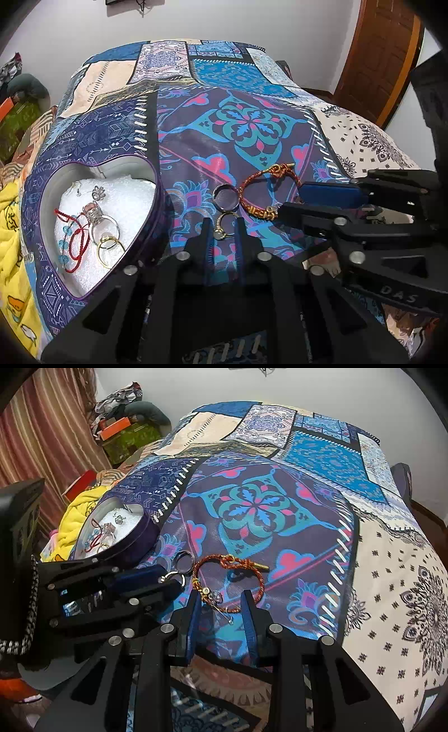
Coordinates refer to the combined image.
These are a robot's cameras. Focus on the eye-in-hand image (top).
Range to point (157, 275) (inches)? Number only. 2.5
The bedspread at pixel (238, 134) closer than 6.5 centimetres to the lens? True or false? false
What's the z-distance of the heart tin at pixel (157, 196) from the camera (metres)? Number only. 0.093
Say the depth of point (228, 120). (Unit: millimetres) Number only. 165
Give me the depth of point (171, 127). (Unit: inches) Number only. 6.2
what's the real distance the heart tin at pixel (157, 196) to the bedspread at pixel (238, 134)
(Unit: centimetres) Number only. 9.8
